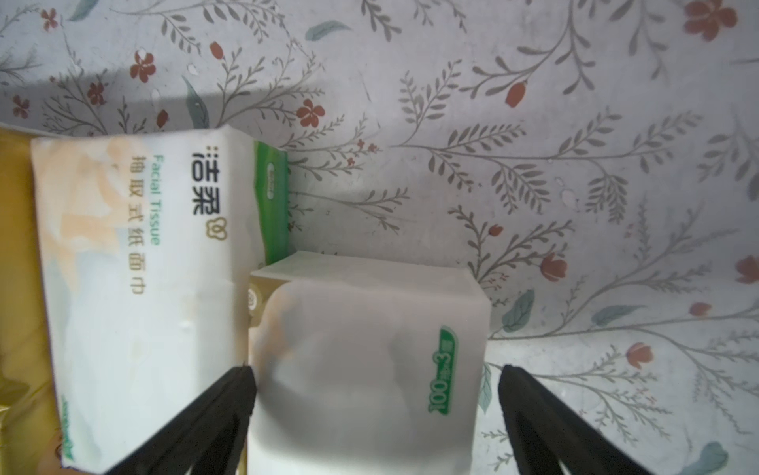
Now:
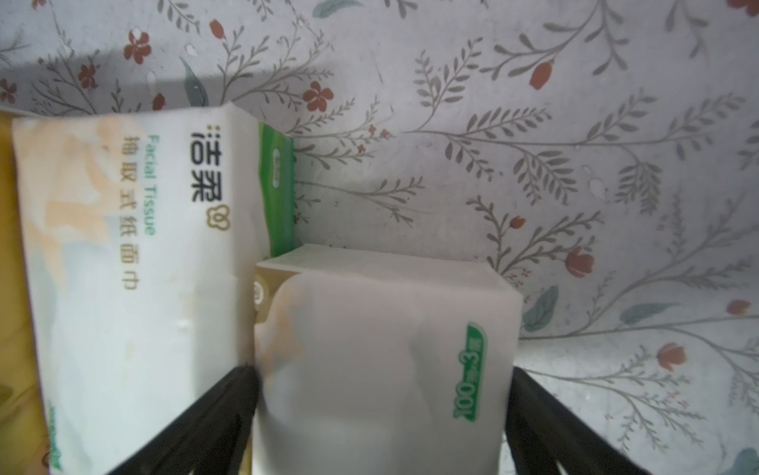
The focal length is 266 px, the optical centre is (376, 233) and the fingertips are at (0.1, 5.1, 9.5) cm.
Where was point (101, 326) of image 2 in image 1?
[111, 327]
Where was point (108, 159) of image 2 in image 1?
[117, 176]
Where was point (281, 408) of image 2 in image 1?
[274, 401]
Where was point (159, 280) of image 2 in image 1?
[163, 285]
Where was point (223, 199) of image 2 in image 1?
[221, 212]
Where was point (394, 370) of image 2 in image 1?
[374, 369]
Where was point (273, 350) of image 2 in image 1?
[266, 351]
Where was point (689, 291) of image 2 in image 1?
[654, 294]
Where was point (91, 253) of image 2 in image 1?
[102, 261]
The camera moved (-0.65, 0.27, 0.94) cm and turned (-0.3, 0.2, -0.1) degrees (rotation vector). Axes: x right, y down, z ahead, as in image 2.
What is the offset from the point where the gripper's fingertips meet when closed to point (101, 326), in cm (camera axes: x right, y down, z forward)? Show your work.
Same point in image 1: (111, 327)
Lens distortion: small
Without the rotation = (111, 327) rotated by (0.3, -0.2, 0.1) degrees = (109, 325)
Parallax in x = 109 − 101 = 8 px, too small to triangulate
Estimated depth ≈ 9.1 cm
Right of the camera ≈ -9.4 cm
Down from the camera ≈ 3.0 cm
Offset = (right, down, depth) − fingertips = (-9.4, 3.0, 9.1) − (0.1, 5.1, 9.5) = (-9.5, -2.1, -0.4) cm
Is that point where the fingertips would close? no
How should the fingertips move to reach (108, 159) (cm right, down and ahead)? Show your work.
Same point in image 1: (117, 176)
Lens distortion: small
Without the rotation = (117, 176) rotated by (0.3, -0.2, 0.1) degrees = (115, 174)
Parallax in y = 174 − 159 = 15 px
Pixels from centre = 174 − 233 = -59 px
Depth = (focal length × move down − pixels from centre × move ahead) ÷ parallax = (266 × 0.27 − (-59) × 0.94) ÷ 15 = (71.82 − (-55.46)) ÷ 15 = 127.28 ÷ 15 = 8.5 cm
Right of the camera ≈ -8.6 cm
Down from the camera ≈ -2.2 cm
Offset = (right, down, depth) − fingertips = (-8.6, -2.2, 8.5) − (0.1, 5.1, 9.5) = (-8.7, -7.3, -1.0) cm
Is that point where the fingertips would close? no
